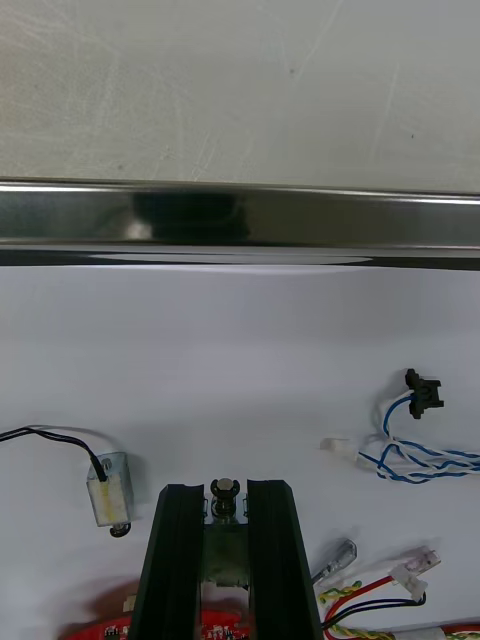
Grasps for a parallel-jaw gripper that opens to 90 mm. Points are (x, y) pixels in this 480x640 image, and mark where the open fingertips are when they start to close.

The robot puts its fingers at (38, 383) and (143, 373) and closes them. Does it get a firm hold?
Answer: No

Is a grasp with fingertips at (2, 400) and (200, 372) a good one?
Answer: No

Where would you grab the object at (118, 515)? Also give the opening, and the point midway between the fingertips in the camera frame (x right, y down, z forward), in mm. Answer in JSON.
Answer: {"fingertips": [[57, 480], [164, 469]], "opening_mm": 34, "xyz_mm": [-39, 54, 127]}

